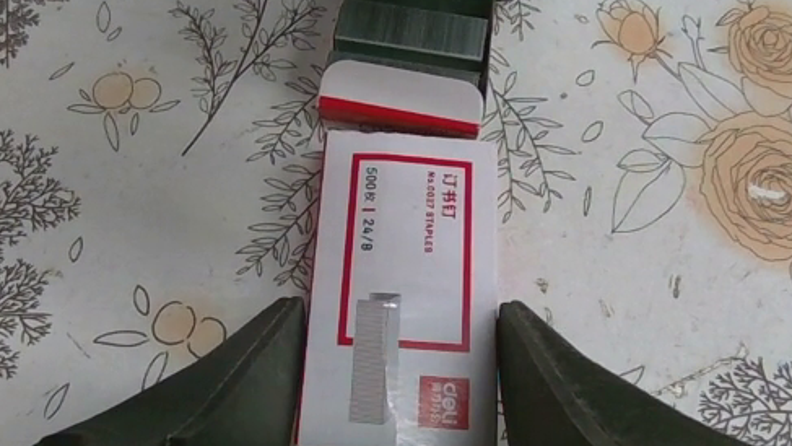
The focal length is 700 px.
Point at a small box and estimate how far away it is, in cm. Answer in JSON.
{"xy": [397, 396], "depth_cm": 13.8}
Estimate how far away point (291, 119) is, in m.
0.17
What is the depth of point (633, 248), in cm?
16.4
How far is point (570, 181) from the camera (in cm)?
16.9
